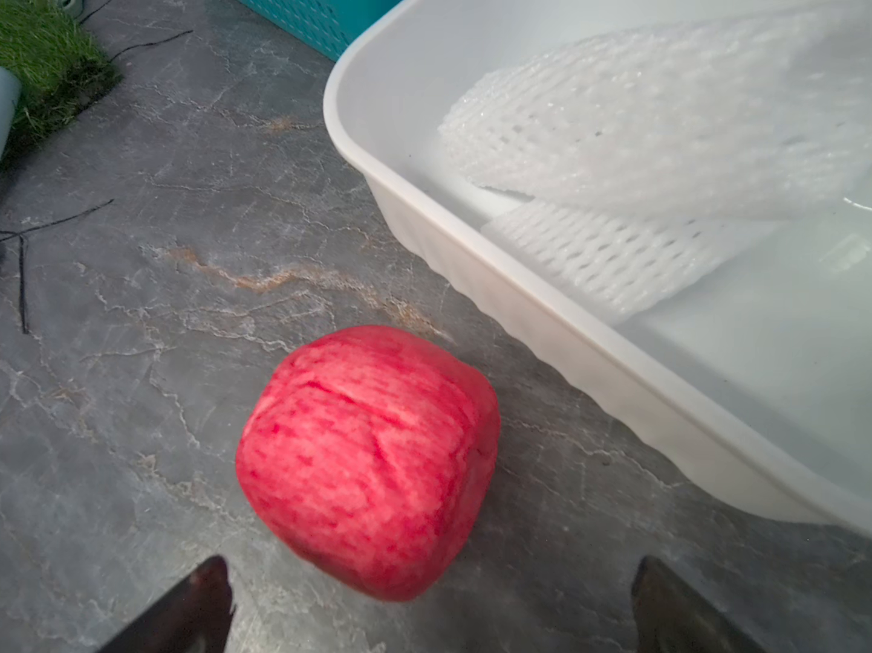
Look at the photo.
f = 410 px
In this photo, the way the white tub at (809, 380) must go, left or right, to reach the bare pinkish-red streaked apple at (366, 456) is left.
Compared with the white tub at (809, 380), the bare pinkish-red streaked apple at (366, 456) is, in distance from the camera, closer.
